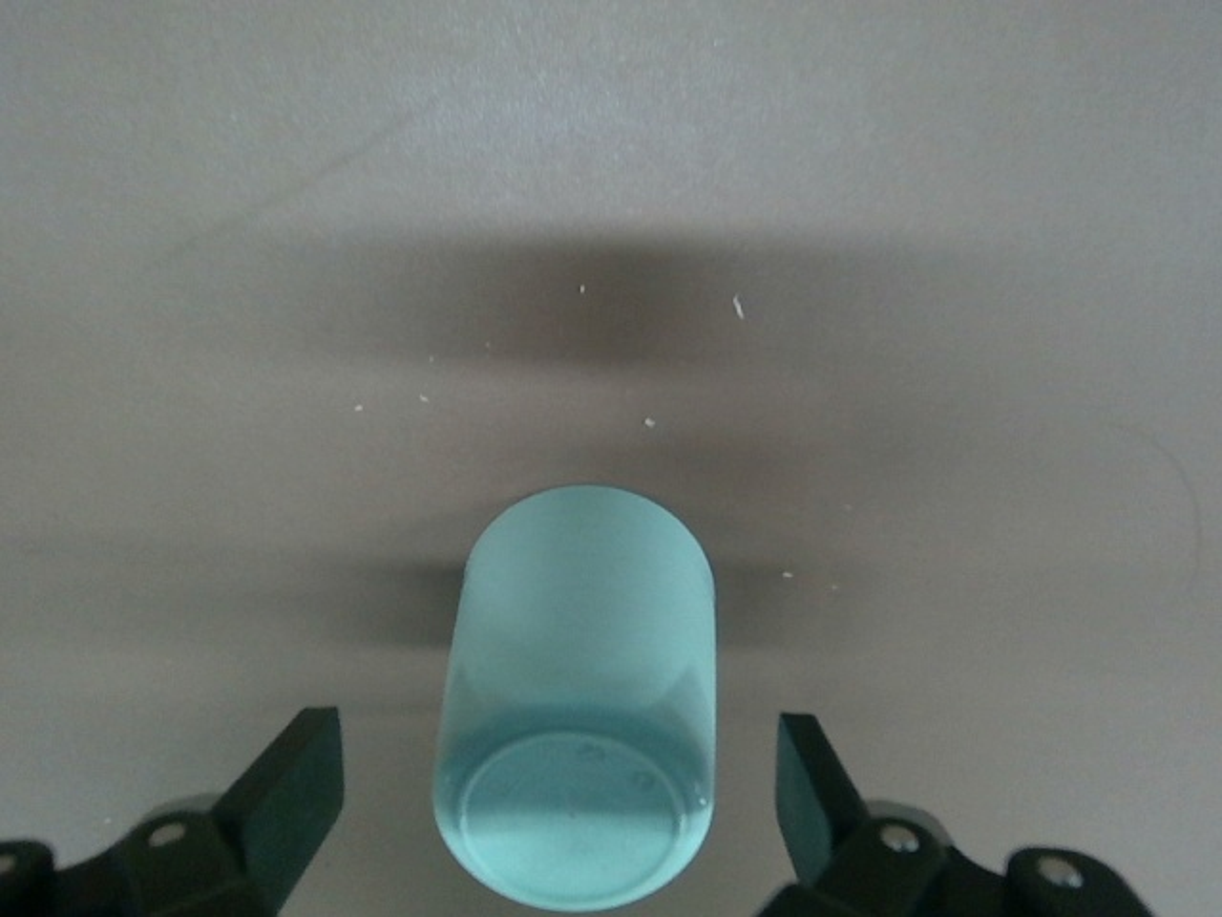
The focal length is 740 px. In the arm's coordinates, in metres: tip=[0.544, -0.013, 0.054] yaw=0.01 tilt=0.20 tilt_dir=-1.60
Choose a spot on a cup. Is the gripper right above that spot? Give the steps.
Cup: pixel (583, 709)
Going straight down, the gripper lands at: (567, 730)
Offset right in the picture ~ 0.005 m
Offset up in the picture ~ 0.021 m
Picture right, in the arm's axes = (cos(yaw), sin(yaw)) = (cos(0.01), sin(0.01)) = (1.000, 0.010)
Picture up, in the arm's axes = (-sin(yaw), cos(yaw)) = (-0.010, 1.000)
Move = offset right * picture right + offset up * picture up = 0.005 * (1.000, 0.010) + 0.021 * (-0.010, 1.000) = (0.005, 0.021) m
Goal = tip + move = (0.544, -0.013) + (0.005, 0.021) = (0.549, 0.008) m
Length of the move = sqrt(0.005**2 + 0.021**2) = 0.022 m
Lined up (within 0.02 m)? 0.022 >= 0.02, so no
